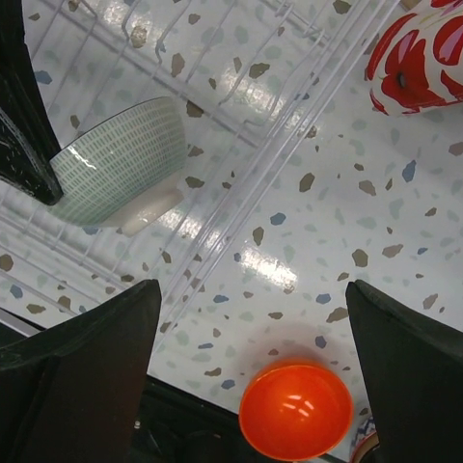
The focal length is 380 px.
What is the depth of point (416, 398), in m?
0.084
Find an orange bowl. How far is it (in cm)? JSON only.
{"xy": [296, 409], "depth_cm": 41.1}
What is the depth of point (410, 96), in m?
0.241
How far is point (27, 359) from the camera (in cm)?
6.9
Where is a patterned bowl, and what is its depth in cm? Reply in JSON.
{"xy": [118, 173], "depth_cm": 21.1}
